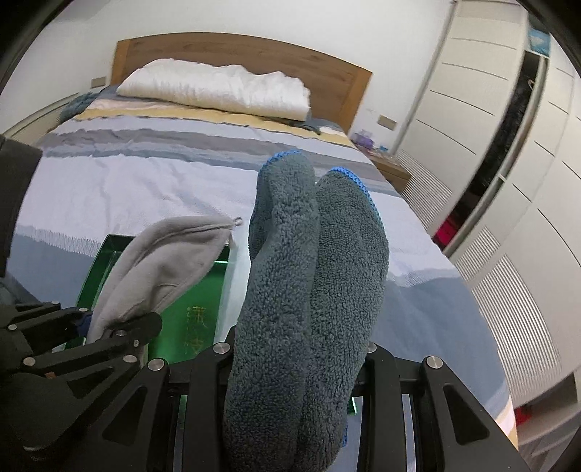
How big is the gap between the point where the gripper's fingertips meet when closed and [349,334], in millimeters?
62

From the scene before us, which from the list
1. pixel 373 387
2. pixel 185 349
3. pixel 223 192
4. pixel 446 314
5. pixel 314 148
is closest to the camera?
pixel 373 387

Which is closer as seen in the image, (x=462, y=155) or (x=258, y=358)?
(x=258, y=358)

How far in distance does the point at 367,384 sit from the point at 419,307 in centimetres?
29.3

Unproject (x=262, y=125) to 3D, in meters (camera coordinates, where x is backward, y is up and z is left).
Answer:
(-0.858, 0.531, 0.127)

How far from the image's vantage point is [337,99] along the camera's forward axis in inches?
49.18

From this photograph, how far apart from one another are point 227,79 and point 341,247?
1.131 meters

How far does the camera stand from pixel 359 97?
48.98 inches

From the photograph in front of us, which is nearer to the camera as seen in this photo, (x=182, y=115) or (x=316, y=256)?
(x=316, y=256)

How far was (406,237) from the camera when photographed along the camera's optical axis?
1.473 feet

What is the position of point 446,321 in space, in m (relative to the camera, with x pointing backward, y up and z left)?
(-0.288, -0.118, -0.249)

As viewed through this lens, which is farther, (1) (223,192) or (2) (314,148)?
(2) (314,148)

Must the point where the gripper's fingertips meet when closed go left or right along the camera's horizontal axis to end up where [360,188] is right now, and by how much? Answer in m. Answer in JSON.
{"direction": "right", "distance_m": 0.033}

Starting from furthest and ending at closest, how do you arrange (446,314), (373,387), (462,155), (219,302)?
(462,155)
(446,314)
(219,302)
(373,387)

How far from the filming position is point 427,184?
1307 mm

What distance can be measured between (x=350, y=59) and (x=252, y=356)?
1716 millimetres

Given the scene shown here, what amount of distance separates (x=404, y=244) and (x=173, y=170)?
0.499 m

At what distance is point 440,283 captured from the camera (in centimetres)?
35.7

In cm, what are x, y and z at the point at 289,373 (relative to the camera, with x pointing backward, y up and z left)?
(-6.0, -3.7, 0.1)

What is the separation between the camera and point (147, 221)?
27.6 cm

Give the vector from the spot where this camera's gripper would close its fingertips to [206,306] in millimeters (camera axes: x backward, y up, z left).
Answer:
(-81, -22, 87)

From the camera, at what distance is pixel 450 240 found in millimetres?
1212

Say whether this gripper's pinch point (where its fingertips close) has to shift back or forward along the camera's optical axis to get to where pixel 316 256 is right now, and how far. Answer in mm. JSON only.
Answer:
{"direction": "back", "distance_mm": 48}

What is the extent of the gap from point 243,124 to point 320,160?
0.390 m

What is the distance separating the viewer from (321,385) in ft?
0.200

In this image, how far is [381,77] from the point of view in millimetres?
1171

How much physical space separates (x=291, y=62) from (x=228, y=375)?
1.570 metres
